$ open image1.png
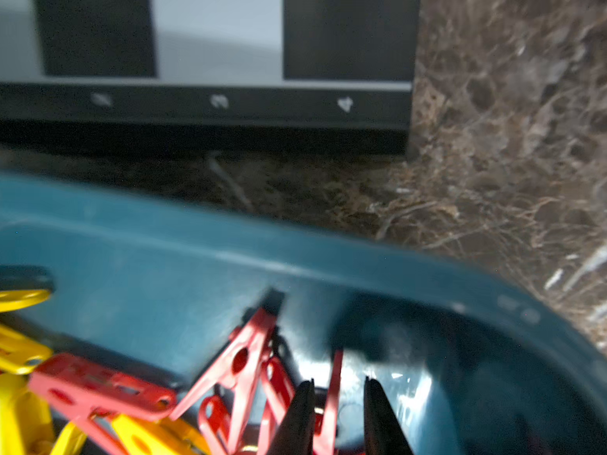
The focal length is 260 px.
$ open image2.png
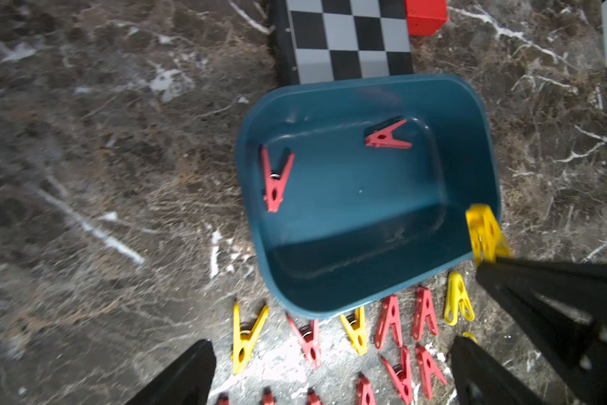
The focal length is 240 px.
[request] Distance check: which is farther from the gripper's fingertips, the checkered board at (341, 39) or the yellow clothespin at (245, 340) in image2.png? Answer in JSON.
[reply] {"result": "checkered board"}
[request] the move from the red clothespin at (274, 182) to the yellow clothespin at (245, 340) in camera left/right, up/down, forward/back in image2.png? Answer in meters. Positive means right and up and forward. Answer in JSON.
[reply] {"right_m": -0.023, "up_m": -0.132, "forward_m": -0.009}
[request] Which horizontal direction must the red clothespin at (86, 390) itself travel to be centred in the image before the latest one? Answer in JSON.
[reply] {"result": "right"}
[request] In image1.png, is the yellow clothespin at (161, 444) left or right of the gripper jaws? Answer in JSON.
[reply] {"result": "left"}
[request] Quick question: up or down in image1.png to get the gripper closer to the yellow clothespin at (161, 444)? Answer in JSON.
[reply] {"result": "down"}
